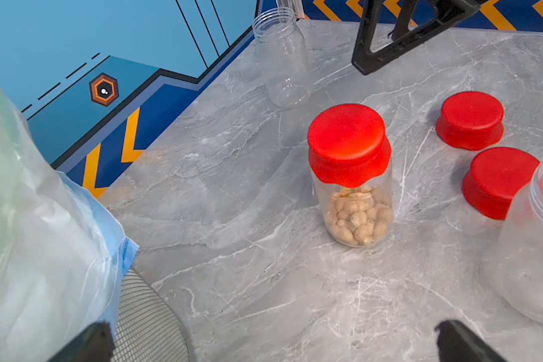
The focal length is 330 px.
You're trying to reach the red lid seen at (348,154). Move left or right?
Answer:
right
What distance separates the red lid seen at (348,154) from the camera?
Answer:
around 26.4 cm
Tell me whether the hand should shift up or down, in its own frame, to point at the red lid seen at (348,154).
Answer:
down
